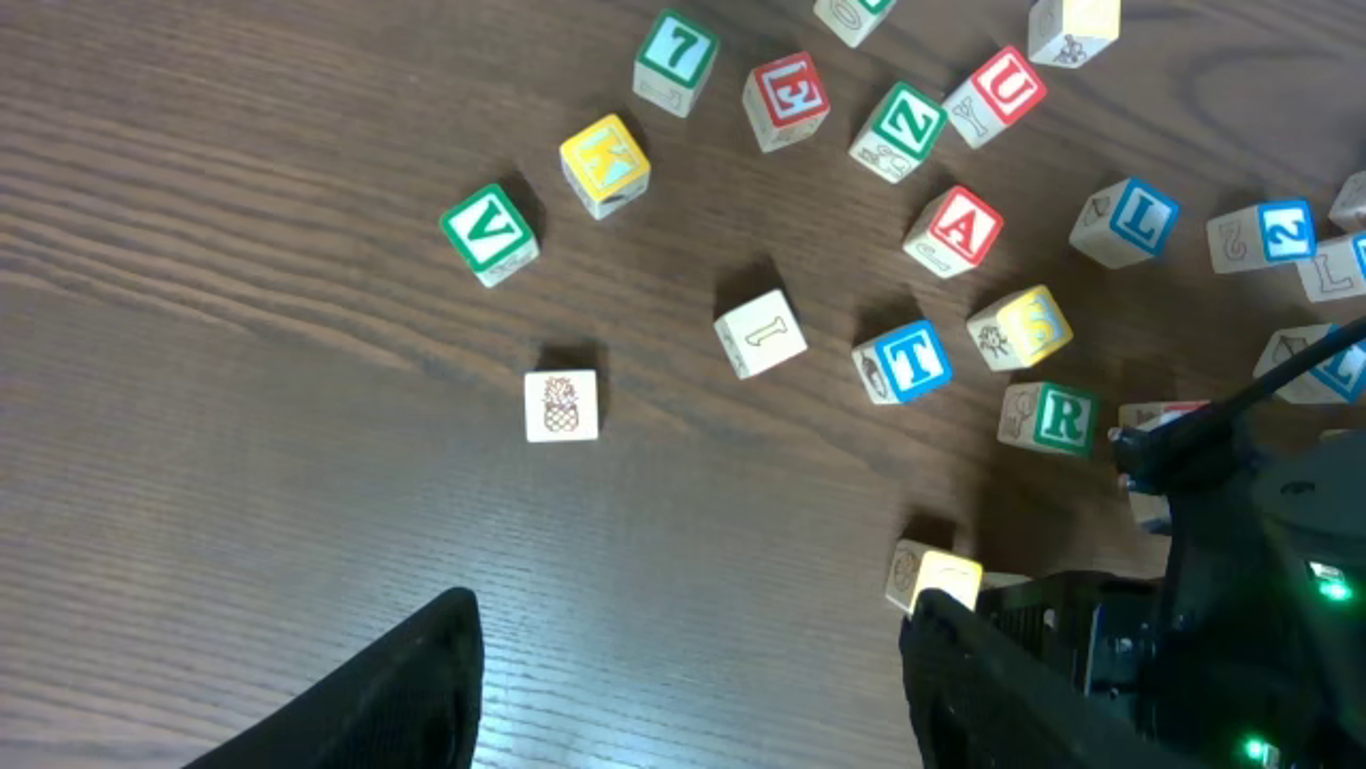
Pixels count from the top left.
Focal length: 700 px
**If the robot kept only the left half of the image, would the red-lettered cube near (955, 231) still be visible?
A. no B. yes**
A

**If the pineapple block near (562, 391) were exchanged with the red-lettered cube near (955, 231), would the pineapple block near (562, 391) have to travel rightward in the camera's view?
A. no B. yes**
B

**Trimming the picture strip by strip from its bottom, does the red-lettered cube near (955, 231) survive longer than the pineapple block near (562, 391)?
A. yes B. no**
A

